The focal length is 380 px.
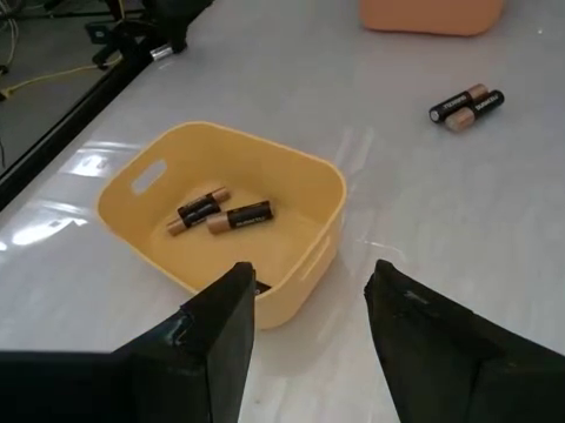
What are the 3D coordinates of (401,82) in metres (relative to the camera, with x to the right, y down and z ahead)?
(0.112, -0.122, 0.365)

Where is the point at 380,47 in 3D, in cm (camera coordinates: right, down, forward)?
(10.4, -17.5, 41.1)

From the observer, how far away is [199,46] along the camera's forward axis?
50.1 cm

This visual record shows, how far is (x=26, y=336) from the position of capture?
26.3 centimetres

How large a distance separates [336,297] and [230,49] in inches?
14.34

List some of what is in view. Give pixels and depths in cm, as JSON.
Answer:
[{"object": "yellow bin", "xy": [139, 182], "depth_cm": 28.2}]

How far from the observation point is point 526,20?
39.1 centimetres

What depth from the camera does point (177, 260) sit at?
27.6cm

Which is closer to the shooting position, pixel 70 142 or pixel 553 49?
pixel 553 49

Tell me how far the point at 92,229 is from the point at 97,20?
366.5cm

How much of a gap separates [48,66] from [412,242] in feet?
11.452

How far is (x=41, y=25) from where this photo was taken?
140.07 inches

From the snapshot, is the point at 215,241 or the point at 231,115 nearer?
the point at 215,241

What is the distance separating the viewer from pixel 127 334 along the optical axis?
0.250 m

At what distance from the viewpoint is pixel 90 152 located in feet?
1.295

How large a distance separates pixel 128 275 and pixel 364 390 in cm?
18.3

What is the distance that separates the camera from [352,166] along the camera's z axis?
30.7 cm

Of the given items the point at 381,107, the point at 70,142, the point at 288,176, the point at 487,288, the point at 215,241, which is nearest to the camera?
the point at 487,288
